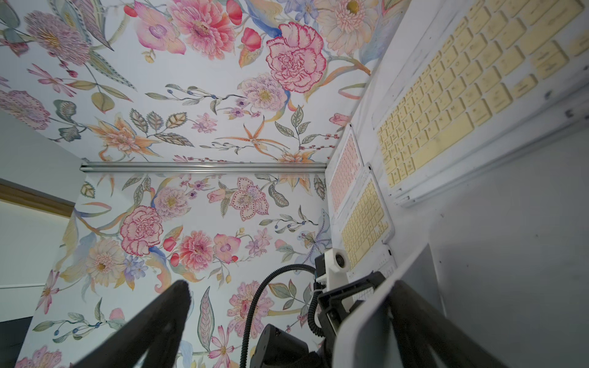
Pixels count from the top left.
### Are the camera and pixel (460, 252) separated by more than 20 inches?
no

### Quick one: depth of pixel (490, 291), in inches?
7.3 inches

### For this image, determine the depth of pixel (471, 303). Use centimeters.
20.4 centimeters

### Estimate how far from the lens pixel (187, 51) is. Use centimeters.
42.4 centimeters

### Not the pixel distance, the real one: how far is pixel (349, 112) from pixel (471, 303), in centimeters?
47.2 centimeters

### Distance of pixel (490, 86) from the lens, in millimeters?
171 millimeters

